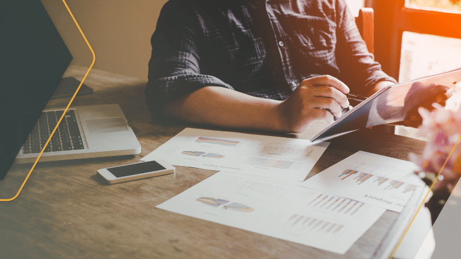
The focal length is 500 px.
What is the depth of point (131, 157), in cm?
83.1
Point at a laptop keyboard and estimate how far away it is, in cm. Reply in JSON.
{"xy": [59, 136], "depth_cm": 85.8}
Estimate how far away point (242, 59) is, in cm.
117.1
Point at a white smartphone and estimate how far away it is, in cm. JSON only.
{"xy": [136, 171], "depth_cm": 76.0}
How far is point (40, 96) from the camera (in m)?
0.66
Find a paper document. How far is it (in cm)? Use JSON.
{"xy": [277, 209], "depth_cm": 65.4}
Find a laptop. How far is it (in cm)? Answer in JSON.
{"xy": [80, 134], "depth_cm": 88.2}
